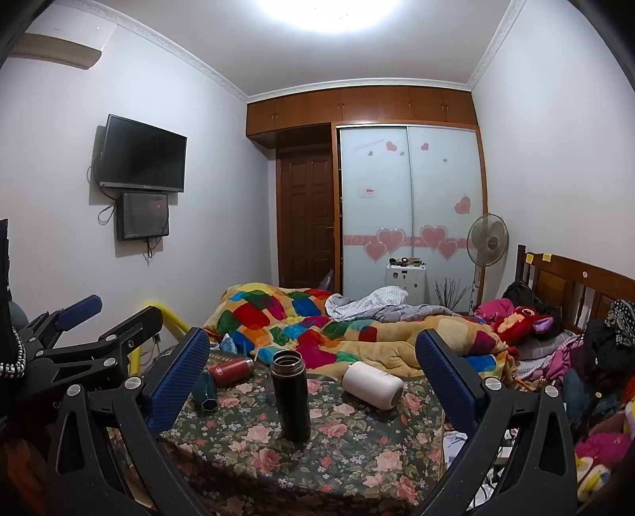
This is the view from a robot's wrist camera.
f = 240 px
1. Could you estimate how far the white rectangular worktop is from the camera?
can't see any white rectangular worktop
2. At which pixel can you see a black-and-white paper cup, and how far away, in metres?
not in view
